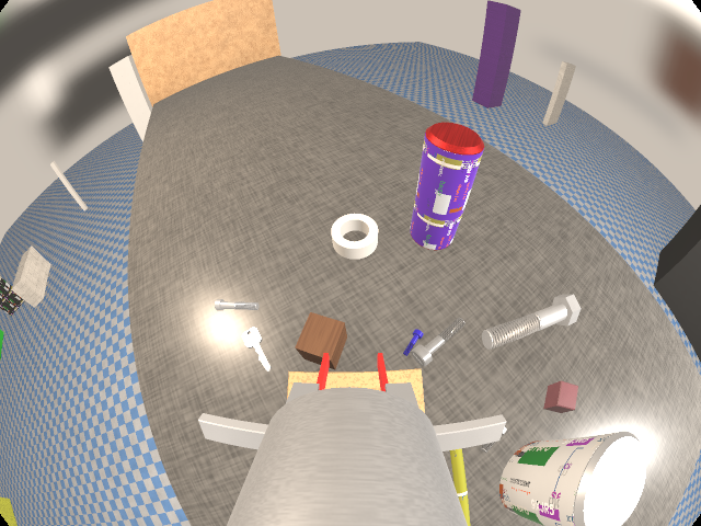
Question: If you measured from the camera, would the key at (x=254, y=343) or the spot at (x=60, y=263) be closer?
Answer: key at (x=254, y=343)

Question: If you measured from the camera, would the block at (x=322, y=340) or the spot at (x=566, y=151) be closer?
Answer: block at (x=322, y=340)

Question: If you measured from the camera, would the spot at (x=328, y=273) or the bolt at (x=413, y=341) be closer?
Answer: bolt at (x=413, y=341)

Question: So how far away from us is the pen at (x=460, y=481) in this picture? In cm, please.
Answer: 15.2

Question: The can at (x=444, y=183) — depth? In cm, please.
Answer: 21.5

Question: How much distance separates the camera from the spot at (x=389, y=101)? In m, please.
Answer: 0.546

